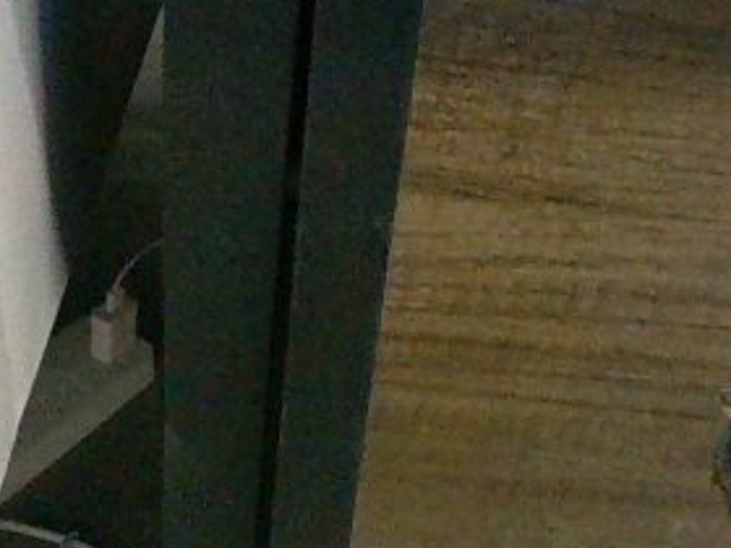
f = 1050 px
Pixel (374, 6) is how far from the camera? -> 27.3 centimeters
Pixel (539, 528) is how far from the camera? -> 42.0 centimeters
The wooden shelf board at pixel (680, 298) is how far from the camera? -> 35.9 centimeters
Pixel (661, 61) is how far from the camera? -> 31.1 centimeters
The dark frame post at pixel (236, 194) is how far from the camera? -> 30.6 centimeters
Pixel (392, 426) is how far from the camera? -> 39.0 centimeters
